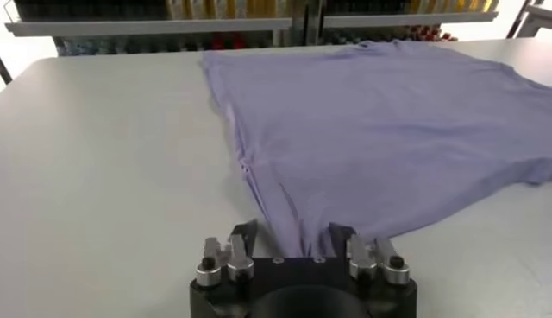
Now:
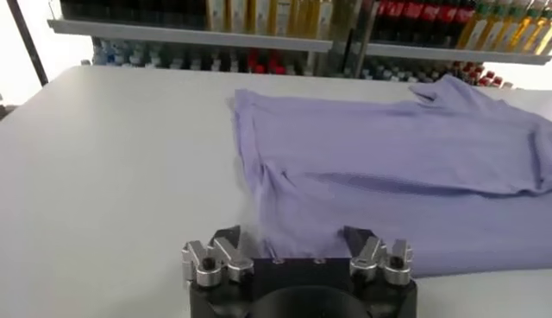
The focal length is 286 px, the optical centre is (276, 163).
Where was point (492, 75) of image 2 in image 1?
[448, 36]
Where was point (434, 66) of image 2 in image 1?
[393, 34]
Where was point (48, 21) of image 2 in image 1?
[6, 24]
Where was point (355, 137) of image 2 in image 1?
[304, 94]
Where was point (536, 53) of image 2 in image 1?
[484, 10]
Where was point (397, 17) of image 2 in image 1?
out of view
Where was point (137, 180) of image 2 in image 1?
[114, 144]
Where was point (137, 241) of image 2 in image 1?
[120, 185]
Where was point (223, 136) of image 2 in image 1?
[187, 104]
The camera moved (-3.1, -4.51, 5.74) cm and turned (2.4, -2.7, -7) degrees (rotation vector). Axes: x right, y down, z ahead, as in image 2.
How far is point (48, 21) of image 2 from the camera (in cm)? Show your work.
Same point in image 1: (6, 24)
Lens distortion: small
With the camera's turn undone = (6, 24) rotated by (-2.4, 2.7, 7) degrees = (52, 15)
Parallax in y = 15 - 21 = -6 px, too small to triangulate
Depth: about 85.1 cm
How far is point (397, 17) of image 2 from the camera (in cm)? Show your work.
Same point in image 1: out of view, so can't triangulate
Depth: about 102.3 cm
